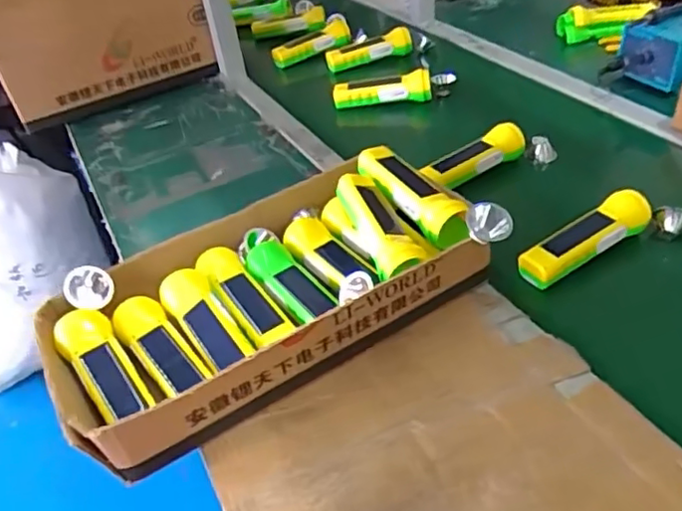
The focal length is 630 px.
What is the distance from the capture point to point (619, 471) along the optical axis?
480mm

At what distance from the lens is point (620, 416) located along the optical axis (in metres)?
0.517

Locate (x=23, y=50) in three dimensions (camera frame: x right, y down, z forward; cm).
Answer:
(-53.3, -34.6, 108.4)

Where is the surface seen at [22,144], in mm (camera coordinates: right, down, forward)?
(-831, -290, 1684)

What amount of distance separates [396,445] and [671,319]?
640mm

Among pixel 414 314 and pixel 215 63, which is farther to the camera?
pixel 215 63

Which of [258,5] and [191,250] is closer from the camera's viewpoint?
[191,250]

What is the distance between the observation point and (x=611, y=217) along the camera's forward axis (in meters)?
0.706

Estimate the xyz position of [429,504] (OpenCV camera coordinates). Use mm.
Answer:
(69, 194, 486)

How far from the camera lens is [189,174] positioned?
943mm

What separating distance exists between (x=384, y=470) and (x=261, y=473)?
10.3 centimetres

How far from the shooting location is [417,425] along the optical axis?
1.774ft

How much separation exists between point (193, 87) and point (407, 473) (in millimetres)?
891

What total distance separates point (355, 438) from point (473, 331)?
0.540 ft

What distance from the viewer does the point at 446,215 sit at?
25.02 inches

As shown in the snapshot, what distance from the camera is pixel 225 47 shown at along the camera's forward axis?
116.5cm

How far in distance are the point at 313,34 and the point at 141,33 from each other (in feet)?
1.075

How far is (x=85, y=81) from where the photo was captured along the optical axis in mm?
1121

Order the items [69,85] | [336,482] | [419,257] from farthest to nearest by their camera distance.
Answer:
[69,85], [419,257], [336,482]

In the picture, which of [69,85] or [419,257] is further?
[69,85]

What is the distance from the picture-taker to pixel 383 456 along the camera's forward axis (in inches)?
20.63

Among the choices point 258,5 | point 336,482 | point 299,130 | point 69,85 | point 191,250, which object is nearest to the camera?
point 336,482

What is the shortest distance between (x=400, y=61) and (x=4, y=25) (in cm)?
68.3
